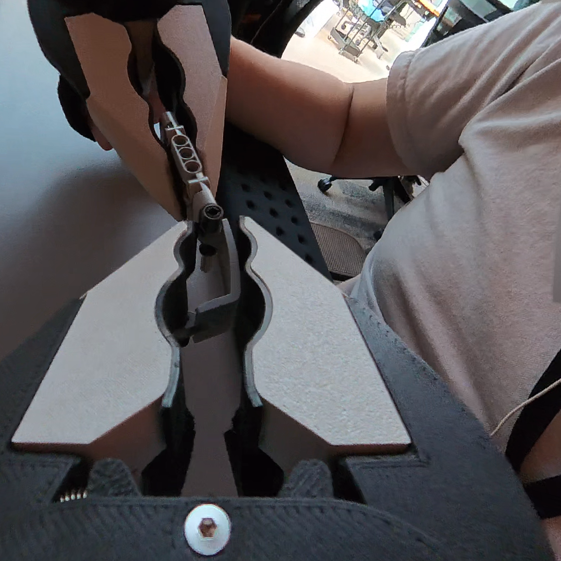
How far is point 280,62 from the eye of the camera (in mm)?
354

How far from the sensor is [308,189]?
2078mm

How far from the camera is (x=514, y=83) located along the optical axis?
308 millimetres

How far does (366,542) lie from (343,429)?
0.73 inches

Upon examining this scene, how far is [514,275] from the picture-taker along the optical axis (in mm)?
260

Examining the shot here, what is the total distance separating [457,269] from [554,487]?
127 mm

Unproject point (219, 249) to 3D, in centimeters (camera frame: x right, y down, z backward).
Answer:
(-2.4, -1.2, -14.4)

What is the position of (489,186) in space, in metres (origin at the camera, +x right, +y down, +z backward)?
(0.138, -0.066, -0.291)

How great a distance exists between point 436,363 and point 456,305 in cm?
4.0

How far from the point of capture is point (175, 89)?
7.01 inches

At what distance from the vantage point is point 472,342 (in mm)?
264

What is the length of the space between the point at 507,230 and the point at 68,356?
0.27 metres

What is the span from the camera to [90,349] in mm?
77

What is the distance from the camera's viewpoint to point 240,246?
0.404ft

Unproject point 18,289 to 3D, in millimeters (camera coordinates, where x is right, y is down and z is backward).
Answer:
(-136, 4, -183)

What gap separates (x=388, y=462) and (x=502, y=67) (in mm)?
345

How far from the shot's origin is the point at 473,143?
0.32 meters
